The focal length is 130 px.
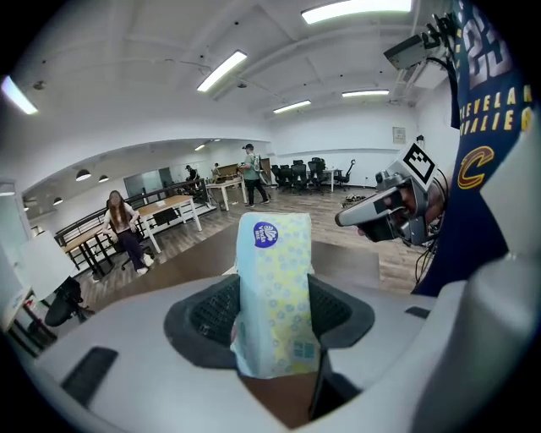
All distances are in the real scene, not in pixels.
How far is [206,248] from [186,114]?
12.255 ft

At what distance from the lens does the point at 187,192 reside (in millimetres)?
4274

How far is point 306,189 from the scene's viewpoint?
457.6cm

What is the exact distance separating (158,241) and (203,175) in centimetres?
450.2

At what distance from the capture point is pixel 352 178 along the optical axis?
13.680 feet

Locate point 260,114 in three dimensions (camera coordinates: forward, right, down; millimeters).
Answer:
(4444, -398, -4054)

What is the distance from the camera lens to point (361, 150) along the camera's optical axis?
3641mm

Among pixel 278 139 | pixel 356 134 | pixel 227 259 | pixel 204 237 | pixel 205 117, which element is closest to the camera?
pixel 227 259

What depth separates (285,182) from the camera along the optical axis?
4.652 m

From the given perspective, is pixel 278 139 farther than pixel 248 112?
Yes

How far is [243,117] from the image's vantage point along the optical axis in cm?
386.9

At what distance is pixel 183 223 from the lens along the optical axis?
2818mm

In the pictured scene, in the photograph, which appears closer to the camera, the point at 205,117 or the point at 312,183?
the point at 205,117

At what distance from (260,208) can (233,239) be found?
2628mm

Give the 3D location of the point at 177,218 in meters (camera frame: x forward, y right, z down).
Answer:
(3.103, -2.612, 0.143)

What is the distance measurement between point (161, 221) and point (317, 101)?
6.218m

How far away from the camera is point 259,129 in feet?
14.984

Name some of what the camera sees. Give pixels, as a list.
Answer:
- packet (275, 287)
